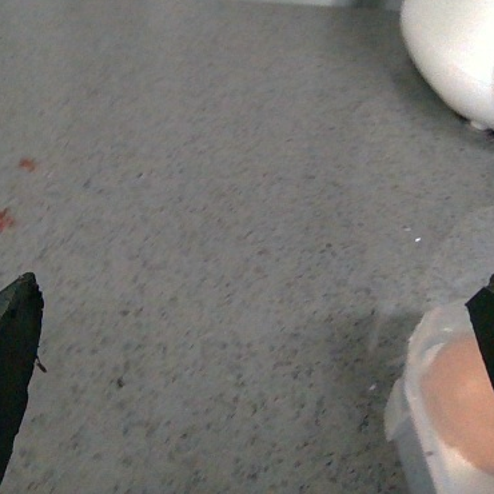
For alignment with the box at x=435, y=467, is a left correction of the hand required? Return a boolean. false
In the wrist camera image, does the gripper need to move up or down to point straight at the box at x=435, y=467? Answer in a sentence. In the wrist camera image, pointing straight at the box at x=435, y=467 requires the gripper to move down.
